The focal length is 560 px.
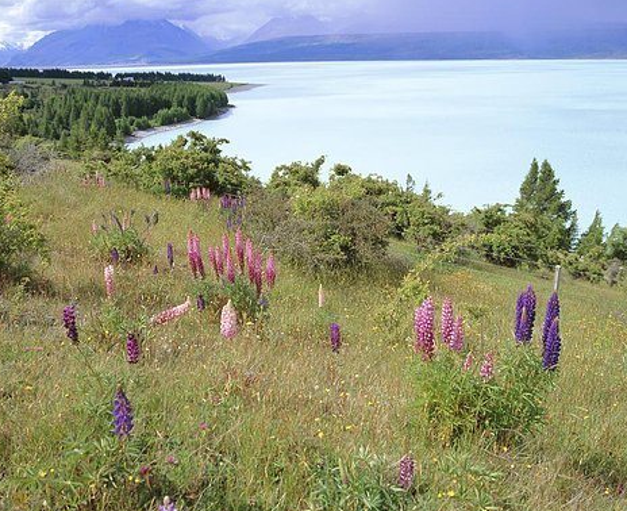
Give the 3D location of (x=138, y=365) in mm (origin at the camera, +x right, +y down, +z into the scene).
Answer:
(-1225, 768, 3940)

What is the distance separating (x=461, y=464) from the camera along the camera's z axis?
2.97m

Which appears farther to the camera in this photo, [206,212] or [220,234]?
[206,212]

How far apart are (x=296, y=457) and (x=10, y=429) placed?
59.2 inches

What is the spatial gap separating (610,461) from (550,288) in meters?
18.3

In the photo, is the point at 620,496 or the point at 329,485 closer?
the point at 329,485

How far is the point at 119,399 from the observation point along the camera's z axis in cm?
244

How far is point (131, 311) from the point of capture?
219 inches

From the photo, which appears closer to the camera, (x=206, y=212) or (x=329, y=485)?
(x=329, y=485)

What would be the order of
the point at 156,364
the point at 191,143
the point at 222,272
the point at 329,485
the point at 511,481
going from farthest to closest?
1. the point at 191,143
2. the point at 222,272
3. the point at 156,364
4. the point at 511,481
5. the point at 329,485

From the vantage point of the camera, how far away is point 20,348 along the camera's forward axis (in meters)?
3.93

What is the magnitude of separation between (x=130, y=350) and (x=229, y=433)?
2.73ft

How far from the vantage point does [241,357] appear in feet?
14.3

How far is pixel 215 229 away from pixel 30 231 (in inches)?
237

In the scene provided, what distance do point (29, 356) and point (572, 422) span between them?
3.91 meters

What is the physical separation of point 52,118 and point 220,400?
84.1m

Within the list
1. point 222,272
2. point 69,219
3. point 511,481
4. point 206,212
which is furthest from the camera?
point 206,212

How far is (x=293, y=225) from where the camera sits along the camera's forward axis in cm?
1123

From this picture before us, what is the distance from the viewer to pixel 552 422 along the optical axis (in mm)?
4124

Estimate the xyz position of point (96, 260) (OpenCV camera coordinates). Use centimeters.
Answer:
(-299, 6, 768)

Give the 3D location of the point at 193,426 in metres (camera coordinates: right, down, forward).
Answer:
(-0.64, 0.91, 3.05)

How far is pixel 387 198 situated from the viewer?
2622cm

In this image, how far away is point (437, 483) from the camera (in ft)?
9.51
